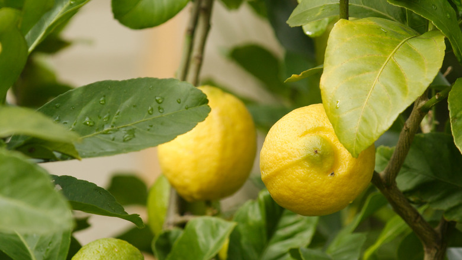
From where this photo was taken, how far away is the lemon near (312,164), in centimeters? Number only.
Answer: 35.6
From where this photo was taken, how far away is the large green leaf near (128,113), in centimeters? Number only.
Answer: 39.1
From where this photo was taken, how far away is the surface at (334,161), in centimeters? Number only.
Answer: 36.1
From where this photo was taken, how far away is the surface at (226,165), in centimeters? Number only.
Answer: 52.8
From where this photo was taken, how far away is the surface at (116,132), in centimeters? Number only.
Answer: 38.5
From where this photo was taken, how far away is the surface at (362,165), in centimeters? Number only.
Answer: 35.9
